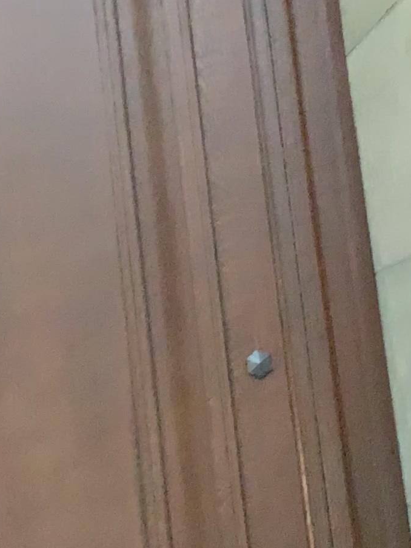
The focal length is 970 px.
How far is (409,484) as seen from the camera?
2.04 m

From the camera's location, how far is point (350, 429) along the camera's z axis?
2.07m

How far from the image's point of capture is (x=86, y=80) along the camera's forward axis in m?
2.16

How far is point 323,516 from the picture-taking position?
2061mm

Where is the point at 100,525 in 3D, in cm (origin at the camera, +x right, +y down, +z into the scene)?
(-22, 52, 202)

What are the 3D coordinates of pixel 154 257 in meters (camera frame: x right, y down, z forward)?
(-0.11, -0.04, 2.10)

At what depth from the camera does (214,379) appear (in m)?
2.10

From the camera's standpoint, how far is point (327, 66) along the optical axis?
2195mm

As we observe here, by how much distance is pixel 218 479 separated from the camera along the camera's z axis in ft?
6.80

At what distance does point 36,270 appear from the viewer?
209 cm

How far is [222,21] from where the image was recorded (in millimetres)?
2205

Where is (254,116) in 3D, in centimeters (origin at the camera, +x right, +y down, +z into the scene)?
(11, -36, 218)
